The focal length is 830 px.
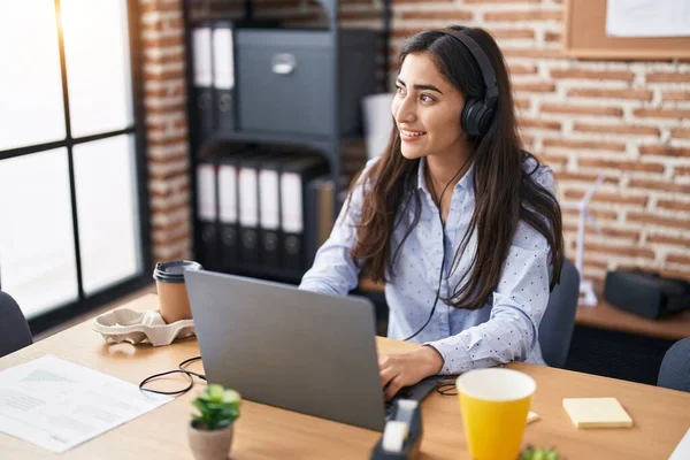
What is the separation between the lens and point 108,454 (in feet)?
3.96

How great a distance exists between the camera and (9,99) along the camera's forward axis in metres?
2.75

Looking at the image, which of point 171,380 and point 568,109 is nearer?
point 171,380

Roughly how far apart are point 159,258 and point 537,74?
65.5 inches

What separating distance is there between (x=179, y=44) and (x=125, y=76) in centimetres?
25

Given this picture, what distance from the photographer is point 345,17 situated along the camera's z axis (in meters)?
3.43

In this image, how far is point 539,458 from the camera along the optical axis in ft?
3.05

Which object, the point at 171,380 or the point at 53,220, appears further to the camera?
the point at 53,220

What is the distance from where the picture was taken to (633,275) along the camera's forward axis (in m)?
2.86

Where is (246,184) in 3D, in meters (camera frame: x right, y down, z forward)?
(-0.39, -0.18, 3.28)

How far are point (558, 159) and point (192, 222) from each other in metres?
1.50

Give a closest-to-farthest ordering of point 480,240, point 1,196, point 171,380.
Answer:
1. point 171,380
2. point 480,240
3. point 1,196

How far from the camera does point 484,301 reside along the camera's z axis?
174 centimetres

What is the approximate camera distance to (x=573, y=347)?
2.94m

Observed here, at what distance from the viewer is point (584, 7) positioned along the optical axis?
9.69ft

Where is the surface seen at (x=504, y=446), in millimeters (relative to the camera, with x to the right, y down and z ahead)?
(218, 297, 1131)

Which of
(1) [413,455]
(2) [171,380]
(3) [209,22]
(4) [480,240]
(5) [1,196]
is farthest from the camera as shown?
(3) [209,22]

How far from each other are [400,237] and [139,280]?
173 centimetres

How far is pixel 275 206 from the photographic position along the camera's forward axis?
324 cm

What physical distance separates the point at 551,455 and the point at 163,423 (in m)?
0.64

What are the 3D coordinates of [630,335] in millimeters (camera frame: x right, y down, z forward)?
(955, 352, 2760)

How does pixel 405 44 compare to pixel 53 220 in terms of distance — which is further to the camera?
pixel 53 220

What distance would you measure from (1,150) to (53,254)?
464 mm
